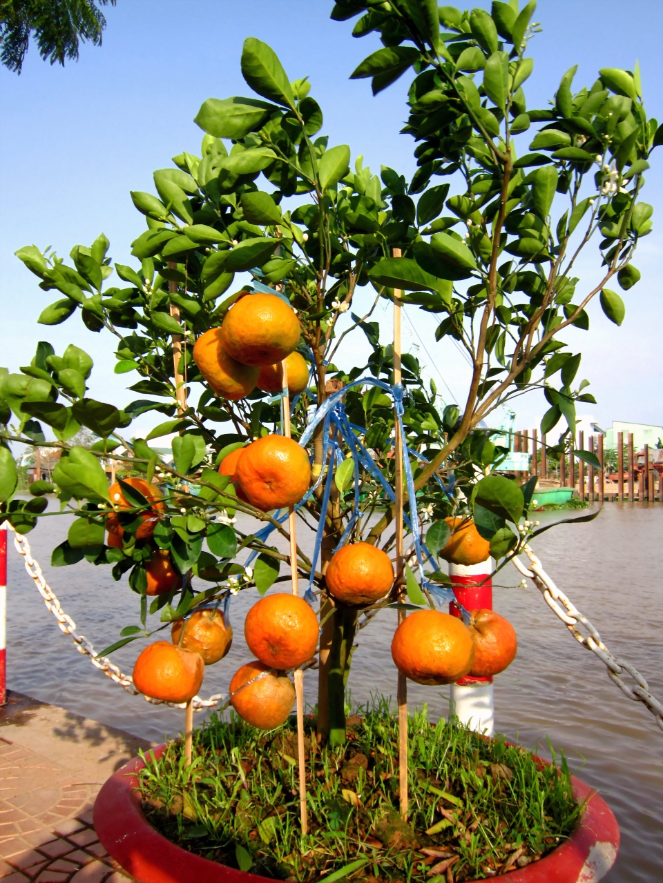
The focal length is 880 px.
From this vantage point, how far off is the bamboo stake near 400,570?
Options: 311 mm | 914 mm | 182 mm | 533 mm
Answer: 914 mm
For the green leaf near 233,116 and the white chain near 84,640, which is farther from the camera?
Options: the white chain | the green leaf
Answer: the white chain
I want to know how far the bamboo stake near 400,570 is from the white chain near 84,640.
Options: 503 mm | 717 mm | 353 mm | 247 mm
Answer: 717 mm
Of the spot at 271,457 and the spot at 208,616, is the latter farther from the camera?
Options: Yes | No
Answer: Yes
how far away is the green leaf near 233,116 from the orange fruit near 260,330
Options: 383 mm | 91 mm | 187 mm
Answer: 187 mm
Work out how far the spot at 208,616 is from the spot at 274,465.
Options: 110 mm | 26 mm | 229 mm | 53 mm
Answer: 229 mm
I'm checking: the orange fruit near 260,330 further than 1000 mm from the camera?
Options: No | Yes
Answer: No
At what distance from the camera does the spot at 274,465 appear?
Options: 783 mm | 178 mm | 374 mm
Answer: 783 mm
